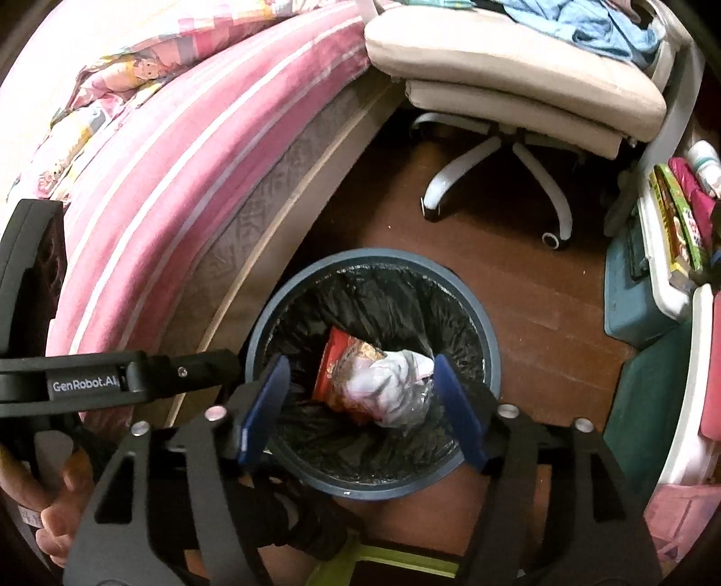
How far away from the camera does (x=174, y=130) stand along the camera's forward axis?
26.5cm

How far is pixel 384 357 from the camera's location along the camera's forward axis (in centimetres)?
48.7

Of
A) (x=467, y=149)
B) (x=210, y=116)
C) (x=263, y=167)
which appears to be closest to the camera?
(x=210, y=116)

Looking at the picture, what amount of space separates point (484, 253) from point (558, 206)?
0.723 feet

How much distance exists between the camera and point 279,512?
0.33 meters

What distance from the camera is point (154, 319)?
28.4 cm

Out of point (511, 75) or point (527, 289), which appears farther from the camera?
point (527, 289)

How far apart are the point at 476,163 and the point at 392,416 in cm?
58.9

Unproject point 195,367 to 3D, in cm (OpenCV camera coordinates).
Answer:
(-8.2, 3.8, 11.6)

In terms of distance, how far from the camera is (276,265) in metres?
0.47

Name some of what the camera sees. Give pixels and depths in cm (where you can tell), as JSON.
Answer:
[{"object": "pink striped mattress", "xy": [171, 149], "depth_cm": 26.7}, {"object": "bin", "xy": [373, 258], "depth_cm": 32.1}, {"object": "beige office chair", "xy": [509, 67]}]

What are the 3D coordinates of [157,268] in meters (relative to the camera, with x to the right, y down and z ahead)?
(-0.249, -0.026, 0.271)

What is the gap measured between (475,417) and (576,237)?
2.458 feet

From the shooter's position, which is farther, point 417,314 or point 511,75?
point 417,314

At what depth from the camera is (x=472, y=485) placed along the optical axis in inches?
16.82

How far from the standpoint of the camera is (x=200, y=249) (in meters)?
0.33

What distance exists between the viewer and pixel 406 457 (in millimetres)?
280

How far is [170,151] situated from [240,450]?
0.38m
